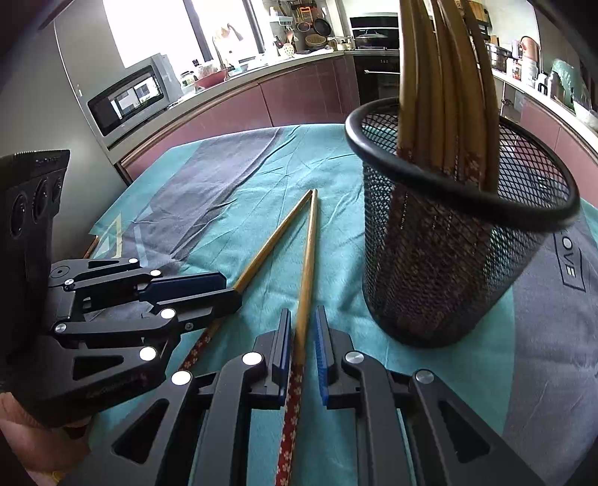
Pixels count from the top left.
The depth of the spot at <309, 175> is 21.8 centimetres.
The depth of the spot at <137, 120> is 56.5 centimetres.
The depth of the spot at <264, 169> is 24.3 centimetres.
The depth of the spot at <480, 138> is 6.5 centimetres.
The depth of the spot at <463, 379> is 8.6 centimetres.
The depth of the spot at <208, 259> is 17.7 centimetres.
